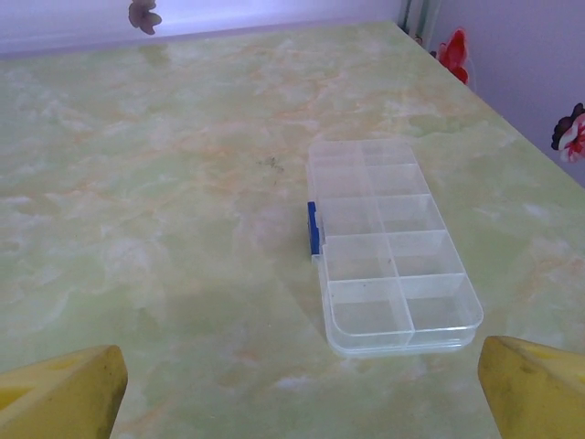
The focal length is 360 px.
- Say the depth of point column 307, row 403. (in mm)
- About 142 millimetres
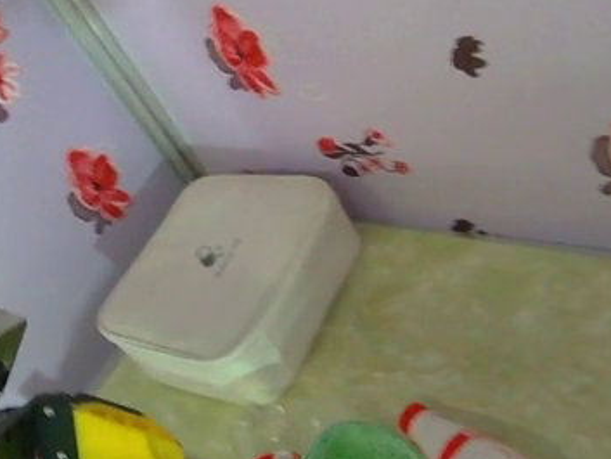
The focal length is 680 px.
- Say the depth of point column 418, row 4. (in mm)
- About 579 millimetres
